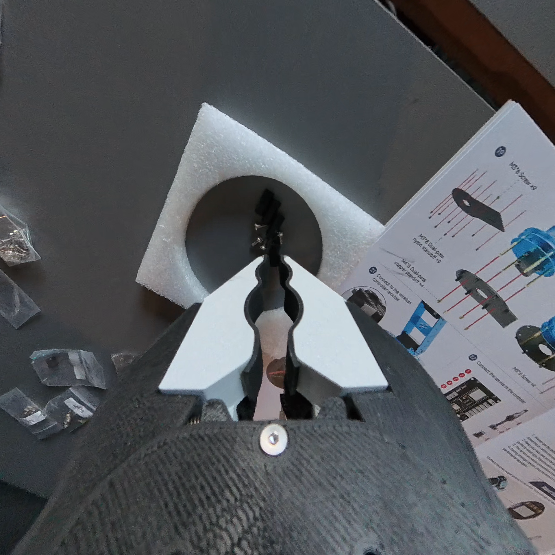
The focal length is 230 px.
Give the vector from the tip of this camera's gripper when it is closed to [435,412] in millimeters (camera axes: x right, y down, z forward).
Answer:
(41, 47, -95)

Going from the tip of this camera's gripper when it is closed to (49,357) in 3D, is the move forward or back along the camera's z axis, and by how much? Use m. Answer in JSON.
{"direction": "forward", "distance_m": 0.052}

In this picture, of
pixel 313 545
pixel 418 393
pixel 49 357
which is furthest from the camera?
pixel 49 357

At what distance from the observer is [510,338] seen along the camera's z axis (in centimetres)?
15.7

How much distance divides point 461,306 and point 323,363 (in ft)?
0.45

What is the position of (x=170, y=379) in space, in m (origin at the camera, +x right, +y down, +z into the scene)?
(-0.030, 0.029, 0.066)

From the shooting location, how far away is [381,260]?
0.498 feet

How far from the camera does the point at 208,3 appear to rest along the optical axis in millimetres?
111

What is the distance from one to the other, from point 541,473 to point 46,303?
0.45 m

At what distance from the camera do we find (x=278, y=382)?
0.20 metres

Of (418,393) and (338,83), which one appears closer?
(418,393)

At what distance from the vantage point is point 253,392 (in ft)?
0.25

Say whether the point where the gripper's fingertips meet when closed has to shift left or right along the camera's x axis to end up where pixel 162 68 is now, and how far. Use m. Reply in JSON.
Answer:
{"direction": "left", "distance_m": 0.059}

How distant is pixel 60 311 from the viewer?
188mm

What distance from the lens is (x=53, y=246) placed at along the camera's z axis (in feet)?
0.55

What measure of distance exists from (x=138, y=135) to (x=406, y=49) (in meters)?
0.15

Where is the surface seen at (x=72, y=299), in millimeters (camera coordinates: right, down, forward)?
(-161, 18, 183)

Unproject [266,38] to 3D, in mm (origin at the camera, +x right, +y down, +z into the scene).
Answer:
(-5, -117, 114)

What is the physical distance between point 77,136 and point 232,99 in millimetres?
96

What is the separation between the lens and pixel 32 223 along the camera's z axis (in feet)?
0.53

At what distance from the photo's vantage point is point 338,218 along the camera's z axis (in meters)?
0.13

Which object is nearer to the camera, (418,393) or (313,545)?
(313,545)

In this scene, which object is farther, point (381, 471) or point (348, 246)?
point (348, 246)

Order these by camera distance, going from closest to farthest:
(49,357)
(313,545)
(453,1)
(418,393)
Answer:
(313,545) → (418,393) → (453,1) → (49,357)

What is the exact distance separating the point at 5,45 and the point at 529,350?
359 millimetres

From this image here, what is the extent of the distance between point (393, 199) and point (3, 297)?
0.30 meters

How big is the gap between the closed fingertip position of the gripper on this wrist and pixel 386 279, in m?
0.08
